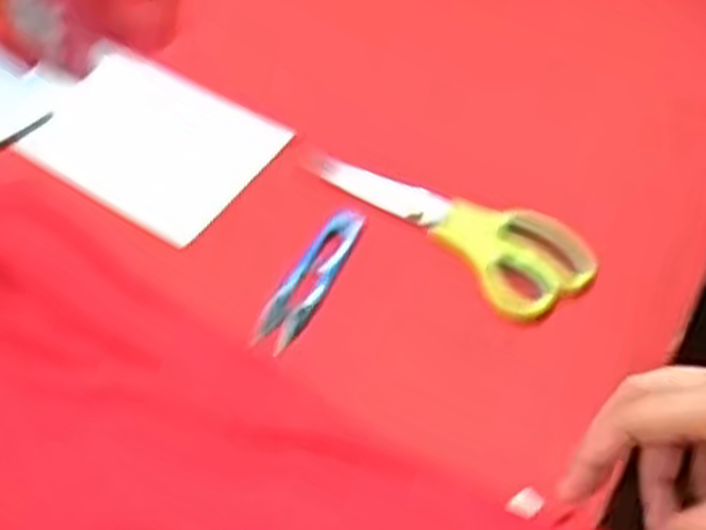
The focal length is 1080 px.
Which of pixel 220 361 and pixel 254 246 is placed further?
pixel 254 246

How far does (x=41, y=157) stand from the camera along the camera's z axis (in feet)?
2.138

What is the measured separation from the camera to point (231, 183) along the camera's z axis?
65.4cm

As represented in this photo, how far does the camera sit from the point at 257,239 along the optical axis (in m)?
0.635

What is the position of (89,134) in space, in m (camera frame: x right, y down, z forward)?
(-0.164, -0.081, 0.665)

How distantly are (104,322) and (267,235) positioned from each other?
0.120m

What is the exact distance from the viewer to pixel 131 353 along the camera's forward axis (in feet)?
1.834

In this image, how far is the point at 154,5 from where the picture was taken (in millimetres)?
708

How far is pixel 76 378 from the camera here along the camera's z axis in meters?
0.536

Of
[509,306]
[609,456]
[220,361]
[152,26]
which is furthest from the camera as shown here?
[152,26]

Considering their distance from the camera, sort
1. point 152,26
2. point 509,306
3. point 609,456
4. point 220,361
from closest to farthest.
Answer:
point 609,456
point 220,361
point 509,306
point 152,26

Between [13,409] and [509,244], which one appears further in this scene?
[509,244]

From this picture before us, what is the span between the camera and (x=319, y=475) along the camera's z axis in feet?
1.719

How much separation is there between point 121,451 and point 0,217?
16.4 cm

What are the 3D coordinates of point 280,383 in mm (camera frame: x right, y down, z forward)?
(-39, 63, 570)

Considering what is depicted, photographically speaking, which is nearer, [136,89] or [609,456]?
[609,456]

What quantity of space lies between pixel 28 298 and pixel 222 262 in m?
0.115

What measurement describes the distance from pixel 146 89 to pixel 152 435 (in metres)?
0.261

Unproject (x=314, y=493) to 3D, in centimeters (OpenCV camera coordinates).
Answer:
(-1.9, 11.0, 51.6)

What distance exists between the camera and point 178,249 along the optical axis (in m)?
0.626

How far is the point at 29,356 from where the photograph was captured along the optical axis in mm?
536

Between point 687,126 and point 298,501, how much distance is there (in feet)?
1.613

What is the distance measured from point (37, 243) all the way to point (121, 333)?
7.3 cm
